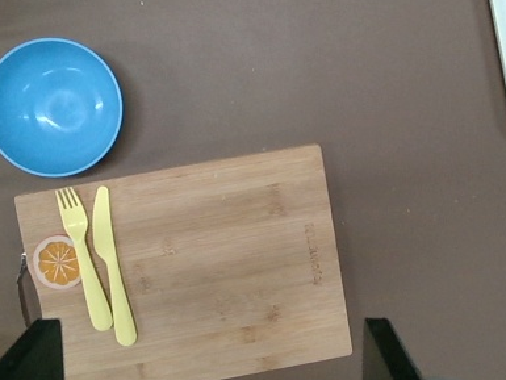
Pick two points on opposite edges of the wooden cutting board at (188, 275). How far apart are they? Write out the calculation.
Real size ≈ 32.1 cm
Edge pixels: (40, 301), (336, 250)
Size in pixels = √((336 − 40)² + (301 − 250)²) = 300 px
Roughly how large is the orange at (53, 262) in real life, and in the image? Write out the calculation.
Real size ≈ 5.5 cm
Edge pixels: (50, 237), (58, 288)
Size in pixels = √((58 − 50)² + (288 − 237)²) = 52 px
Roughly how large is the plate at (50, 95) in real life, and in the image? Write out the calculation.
Real size ≈ 13.3 cm
Edge pixels: (3, 58), (102, 157)
Size in pixels = √((102 − 3)² + (157 − 58)²) = 140 px
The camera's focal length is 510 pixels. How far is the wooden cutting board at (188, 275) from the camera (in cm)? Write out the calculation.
Distance = focal length × real size ÷ size in pixels = 510 × 32.1 ÷ 300 = 54.6 cm
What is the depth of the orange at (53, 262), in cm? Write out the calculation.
Distance = focal length × real size ÷ size in pixels = 510 × 5.5 ÷ 52 = 53.9 cm
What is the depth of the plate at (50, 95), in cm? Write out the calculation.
Distance = focal length × real size ÷ size in pixels = 510 × 13.3 ÷ 140 = 48.5 cm
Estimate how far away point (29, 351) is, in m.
0.13
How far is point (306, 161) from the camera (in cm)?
54.5
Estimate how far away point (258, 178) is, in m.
0.54
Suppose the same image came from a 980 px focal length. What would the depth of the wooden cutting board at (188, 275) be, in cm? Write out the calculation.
Distance = focal length × real size ÷ size in pixels = 980 × 32.1 ÷ 300 = 104.9 cm
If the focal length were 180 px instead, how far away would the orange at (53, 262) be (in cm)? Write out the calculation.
Distance = focal length × real size ÷ size in pixels = 180 × 5.5 ÷ 52 = 19.0 cm
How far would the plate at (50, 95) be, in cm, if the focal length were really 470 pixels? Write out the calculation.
Distance = focal length × real size ÷ size in pixels = 470 × 13.3 ÷ 140 = 44.6 cm
